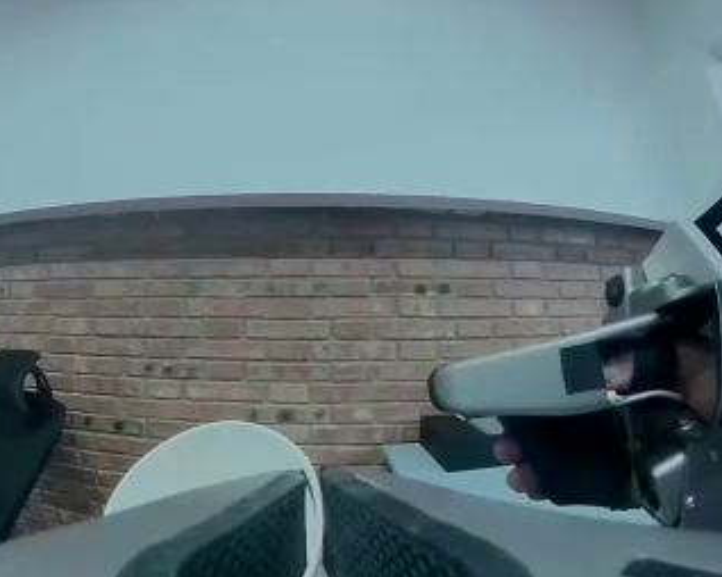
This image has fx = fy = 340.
<question>How far away does point 126,412 sit from the point where this was shot? In centimeters, please. Leave out the unit.</question>
<answer>81.3</answer>
<question>In this picture, how far from the camera is point 230,414? In centimeters, please. Leave out the unit.</question>
<answer>86.3</answer>
<question>Estimate the distance from the camera to point 371,389. In centimeters, please. Leave out the unit.</question>
<answer>93.1</answer>
<question>Depth of point 103,366 from the viewer? In centimeters, please. Leave out the unit.</question>
<answer>81.8</answer>
<question>Tell which is farther away: point 273,137 or point 589,82.</question>
<answer>point 589,82</answer>
